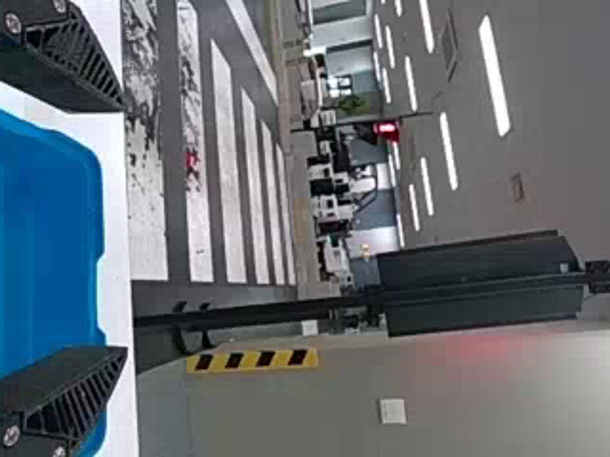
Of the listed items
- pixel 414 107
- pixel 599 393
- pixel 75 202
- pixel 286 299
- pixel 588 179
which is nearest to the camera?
pixel 75 202

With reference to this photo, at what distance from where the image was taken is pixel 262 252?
477.1cm

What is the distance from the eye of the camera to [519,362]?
2.124 m

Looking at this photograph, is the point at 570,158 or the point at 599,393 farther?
the point at 570,158

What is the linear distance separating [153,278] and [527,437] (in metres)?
2.047

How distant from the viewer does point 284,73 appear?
7.107 meters

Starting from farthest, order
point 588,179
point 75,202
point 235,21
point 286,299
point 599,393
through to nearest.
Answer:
point 286,299
point 235,21
point 588,179
point 599,393
point 75,202

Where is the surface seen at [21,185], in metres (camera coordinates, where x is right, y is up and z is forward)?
(-0.306, 0.047, 0.423)

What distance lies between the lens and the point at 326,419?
2278mm

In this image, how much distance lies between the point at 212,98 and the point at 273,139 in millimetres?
2812

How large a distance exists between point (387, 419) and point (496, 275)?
3.513ft

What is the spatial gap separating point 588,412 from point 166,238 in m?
2.339

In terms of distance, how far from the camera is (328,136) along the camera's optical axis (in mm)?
7372

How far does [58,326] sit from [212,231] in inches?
111.68

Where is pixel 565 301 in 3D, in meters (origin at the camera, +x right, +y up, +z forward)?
(0.950, -0.269, 1.577)

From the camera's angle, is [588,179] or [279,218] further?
[279,218]

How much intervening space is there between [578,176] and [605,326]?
3.891 ft

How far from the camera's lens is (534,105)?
3.530 metres

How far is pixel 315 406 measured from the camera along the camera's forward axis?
230.0cm

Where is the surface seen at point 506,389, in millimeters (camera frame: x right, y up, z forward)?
(995, -802, 2121)

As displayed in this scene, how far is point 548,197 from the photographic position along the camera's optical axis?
342.1 cm

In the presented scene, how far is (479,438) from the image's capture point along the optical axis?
6.943 feet

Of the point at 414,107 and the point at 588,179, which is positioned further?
the point at 414,107
